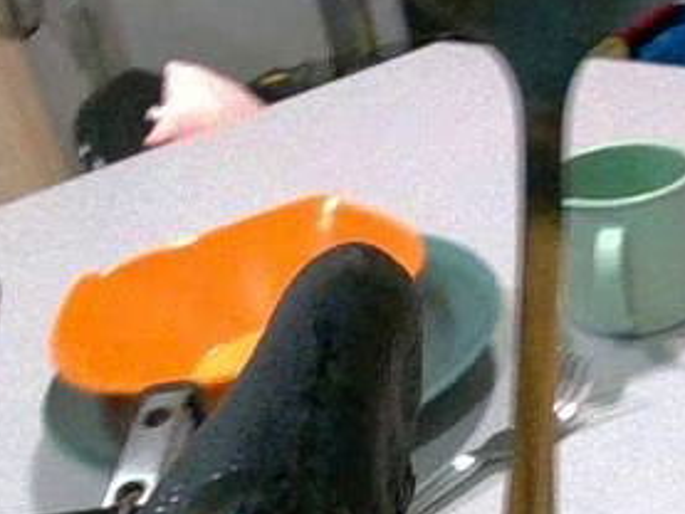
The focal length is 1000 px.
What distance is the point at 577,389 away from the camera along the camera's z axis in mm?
450

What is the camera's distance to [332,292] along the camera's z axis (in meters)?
0.09

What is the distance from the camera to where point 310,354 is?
0.256 feet

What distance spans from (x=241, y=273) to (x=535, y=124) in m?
0.48

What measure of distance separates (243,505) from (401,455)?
1.8 cm

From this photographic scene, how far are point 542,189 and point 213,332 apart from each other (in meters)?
0.47

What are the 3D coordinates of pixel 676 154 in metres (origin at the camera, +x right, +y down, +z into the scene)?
(0.170, -0.052, 0.486)

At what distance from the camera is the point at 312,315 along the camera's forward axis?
0.09 meters

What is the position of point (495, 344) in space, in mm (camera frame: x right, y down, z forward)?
(78, 45, 502)

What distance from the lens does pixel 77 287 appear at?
1.805ft

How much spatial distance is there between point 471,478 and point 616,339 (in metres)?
0.12

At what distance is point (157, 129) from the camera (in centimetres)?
108.2

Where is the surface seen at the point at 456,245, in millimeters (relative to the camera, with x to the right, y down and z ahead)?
(63, -6, 544)

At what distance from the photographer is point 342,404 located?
2.87 inches

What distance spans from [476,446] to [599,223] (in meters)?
0.12

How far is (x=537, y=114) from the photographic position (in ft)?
0.33

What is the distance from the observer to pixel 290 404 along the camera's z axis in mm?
71
